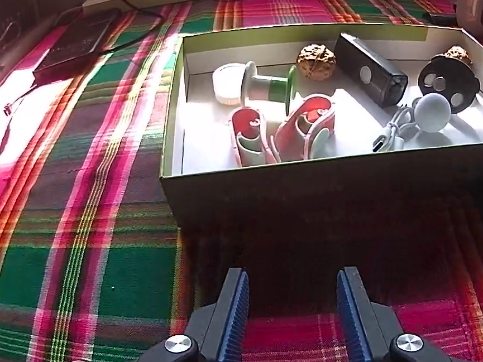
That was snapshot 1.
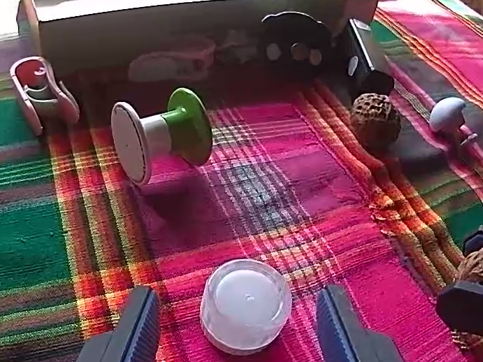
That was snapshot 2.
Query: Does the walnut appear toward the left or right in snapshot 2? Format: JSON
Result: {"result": "right"}
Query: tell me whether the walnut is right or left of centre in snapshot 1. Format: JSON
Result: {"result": "right"}
